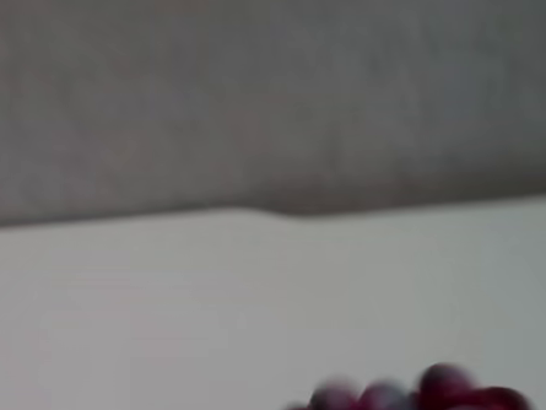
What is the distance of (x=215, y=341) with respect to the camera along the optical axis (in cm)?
39.1

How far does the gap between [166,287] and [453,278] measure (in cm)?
16.7

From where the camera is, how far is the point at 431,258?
45.4 centimetres

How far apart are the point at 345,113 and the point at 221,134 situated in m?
0.084

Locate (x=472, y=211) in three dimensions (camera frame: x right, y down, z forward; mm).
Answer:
(133, 5, 499)

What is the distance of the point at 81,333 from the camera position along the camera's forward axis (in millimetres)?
401

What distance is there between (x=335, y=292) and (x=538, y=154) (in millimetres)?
206

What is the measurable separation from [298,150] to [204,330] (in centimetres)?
16.1

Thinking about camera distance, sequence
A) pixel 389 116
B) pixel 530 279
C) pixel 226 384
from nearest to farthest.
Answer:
pixel 226 384
pixel 530 279
pixel 389 116

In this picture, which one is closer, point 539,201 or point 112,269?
point 112,269

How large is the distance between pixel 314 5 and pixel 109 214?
193mm

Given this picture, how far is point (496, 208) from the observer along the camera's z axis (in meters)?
0.503

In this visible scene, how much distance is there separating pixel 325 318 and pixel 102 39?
8.44 inches

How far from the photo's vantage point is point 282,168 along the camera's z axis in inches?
20.22

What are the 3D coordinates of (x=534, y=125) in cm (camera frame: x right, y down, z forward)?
(18.2, -5.5, 52.5)

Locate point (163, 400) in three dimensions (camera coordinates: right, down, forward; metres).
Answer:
(-0.052, 0.093, 0.354)

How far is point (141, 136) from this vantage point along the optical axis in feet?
1.604

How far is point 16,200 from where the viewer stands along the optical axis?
0.497m

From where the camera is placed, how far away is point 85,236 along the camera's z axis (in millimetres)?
481

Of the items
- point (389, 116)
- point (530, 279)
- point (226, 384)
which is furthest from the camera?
point (389, 116)

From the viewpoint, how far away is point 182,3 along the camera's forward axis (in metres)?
0.455

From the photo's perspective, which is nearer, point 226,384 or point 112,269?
point 226,384

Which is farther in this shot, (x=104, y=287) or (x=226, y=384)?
(x=104, y=287)
